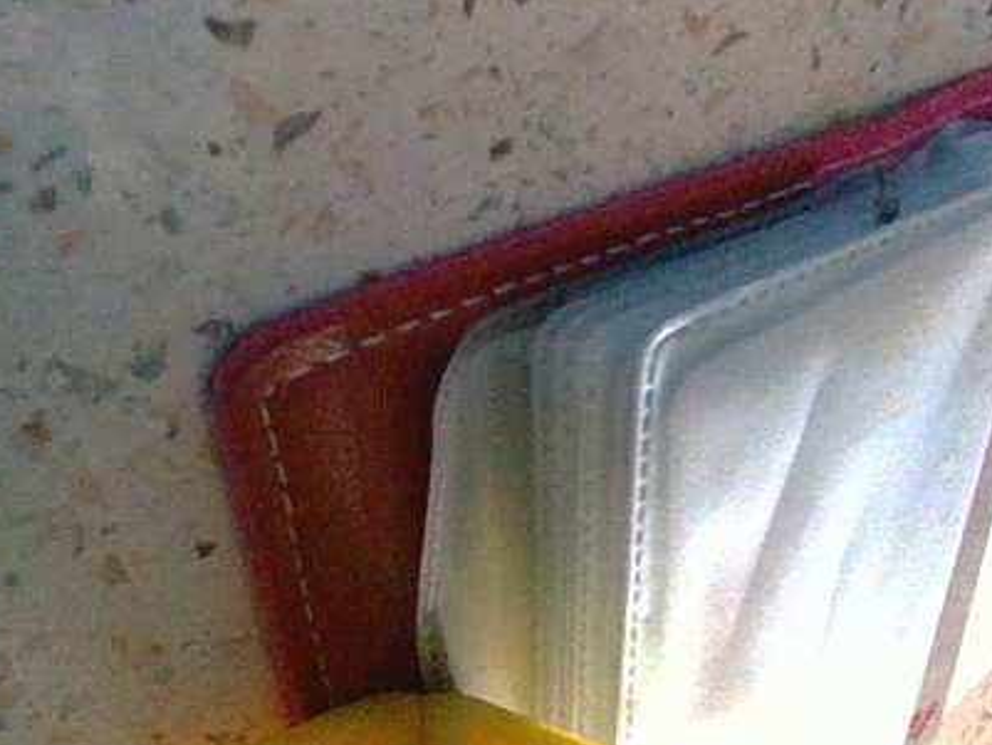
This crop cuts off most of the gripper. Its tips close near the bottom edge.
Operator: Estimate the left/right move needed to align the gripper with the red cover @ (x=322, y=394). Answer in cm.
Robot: It comes to 0.8 cm to the left.
